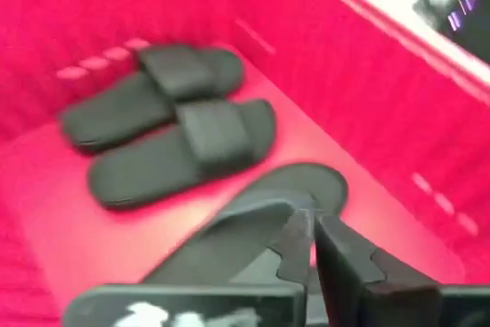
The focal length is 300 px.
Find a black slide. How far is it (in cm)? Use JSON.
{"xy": [183, 74], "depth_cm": 41.4}
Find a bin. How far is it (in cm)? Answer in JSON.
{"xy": [454, 162], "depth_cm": 30.1}
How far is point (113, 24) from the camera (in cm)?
39.1
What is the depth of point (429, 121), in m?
0.30
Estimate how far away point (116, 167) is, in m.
0.37
